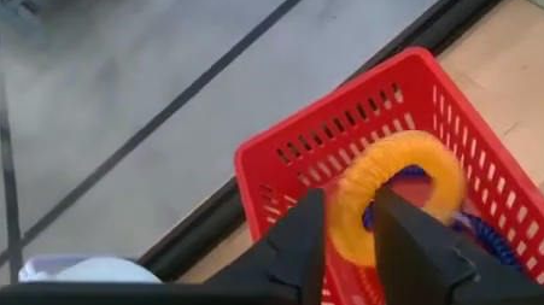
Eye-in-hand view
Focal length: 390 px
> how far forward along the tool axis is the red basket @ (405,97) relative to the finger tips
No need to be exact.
10 centimetres
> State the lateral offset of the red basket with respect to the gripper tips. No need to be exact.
right 4 centimetres
